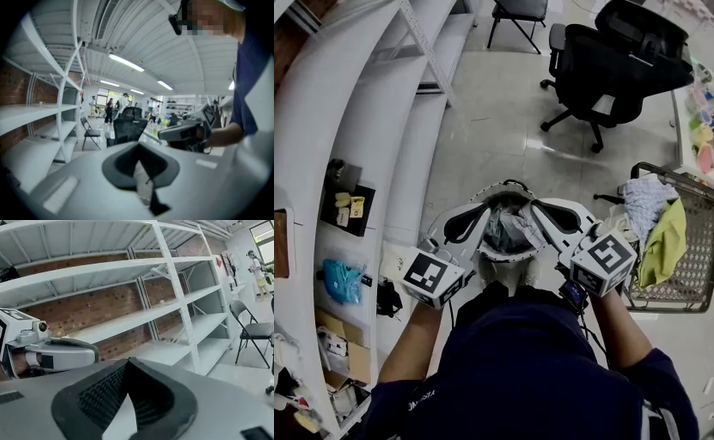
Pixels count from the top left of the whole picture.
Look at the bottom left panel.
the camera and pixel (106, 315) more than 2 meters apart?
no
distance camera pixel (238, 311)
1.23 meters
Compared with pixel (148, 271), is pixel (138, 221) farther from the camera?
no
Between pixel (195, 280) and pixel (187, 319), what's closest to the camera?
pixel (187, 319)
Length of the straight line joining pixel (195, 280) and pixel (138, 221)?
1.41 meters
Estimate the camera's range to pixel (127, 225).
0.82 meters
